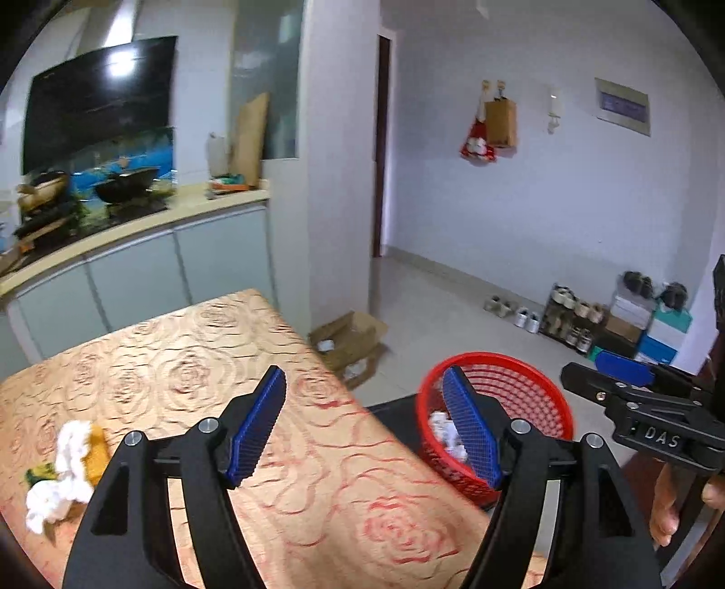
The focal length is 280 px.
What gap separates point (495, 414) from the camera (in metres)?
0.078

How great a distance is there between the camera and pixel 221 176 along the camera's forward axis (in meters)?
1.199

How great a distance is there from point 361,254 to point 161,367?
0.900 m

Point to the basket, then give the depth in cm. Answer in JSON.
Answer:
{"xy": [521, 376], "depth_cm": 34.0}

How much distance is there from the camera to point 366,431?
0.252 meters

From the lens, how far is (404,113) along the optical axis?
1.870m

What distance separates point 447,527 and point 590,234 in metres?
1.813

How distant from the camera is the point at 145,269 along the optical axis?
748mm

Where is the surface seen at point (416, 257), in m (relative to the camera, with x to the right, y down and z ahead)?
(0.463, -0.374, 2.327)

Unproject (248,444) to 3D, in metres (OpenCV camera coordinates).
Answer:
(-0.034, 0.042, 0.070)

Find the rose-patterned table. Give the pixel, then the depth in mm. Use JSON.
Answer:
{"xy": [181, 363], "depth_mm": 310}

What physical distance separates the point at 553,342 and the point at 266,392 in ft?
5.950

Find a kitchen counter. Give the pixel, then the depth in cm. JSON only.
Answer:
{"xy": [136, 227], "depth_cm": 67.9}

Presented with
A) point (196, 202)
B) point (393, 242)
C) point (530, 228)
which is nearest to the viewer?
point (196, 202)

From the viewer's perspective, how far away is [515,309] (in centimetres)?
168.3

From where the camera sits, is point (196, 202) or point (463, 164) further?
point (463, 164)

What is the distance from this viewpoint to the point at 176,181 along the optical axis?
3.632 ft

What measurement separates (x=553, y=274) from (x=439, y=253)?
92.6 centimetres

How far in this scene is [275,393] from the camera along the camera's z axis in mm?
98

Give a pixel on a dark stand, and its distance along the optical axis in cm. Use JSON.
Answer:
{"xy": [394, 408], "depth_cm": 48.6}

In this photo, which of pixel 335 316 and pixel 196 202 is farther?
pixel 335 316
